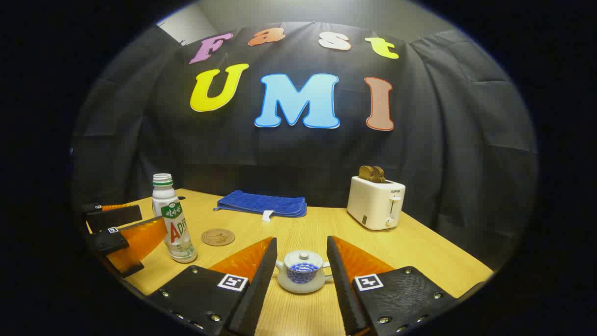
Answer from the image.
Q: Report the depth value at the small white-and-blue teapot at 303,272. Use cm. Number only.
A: 16.1
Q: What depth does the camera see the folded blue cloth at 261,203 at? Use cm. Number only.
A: 57.5
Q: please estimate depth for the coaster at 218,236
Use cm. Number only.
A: 31.8
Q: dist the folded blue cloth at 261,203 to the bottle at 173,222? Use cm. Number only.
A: 40.9
